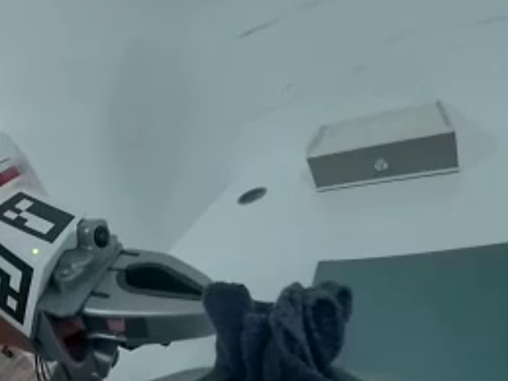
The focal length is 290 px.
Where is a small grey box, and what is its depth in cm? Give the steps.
Position in the image: (410, 142)
Edges: (308, 159), (453, 135)
Size in pixels = sqrt((453 - 308)^2 + (159 - 135)^2) = 147 px
Actual size: about 22.5 cm
Distance = focal length * actual size / size in pixels = 290 * 22.5 / 147 = 44.4 cm
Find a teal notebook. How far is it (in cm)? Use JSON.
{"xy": [459, 321], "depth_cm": 20.5}
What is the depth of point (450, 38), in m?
0.39
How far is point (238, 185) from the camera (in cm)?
68.5
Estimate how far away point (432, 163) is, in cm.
41.2
